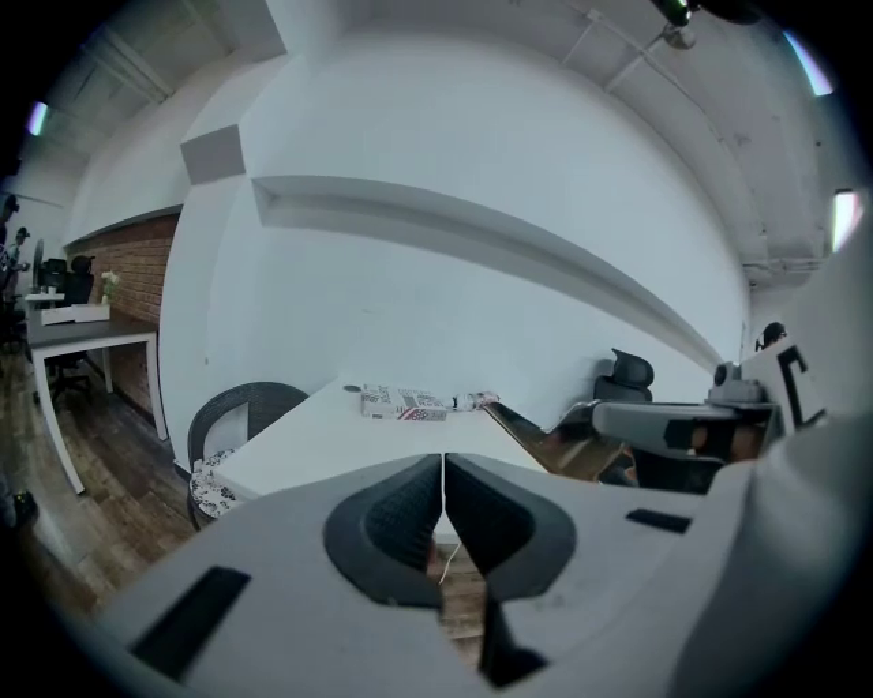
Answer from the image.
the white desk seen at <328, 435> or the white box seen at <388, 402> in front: white desk
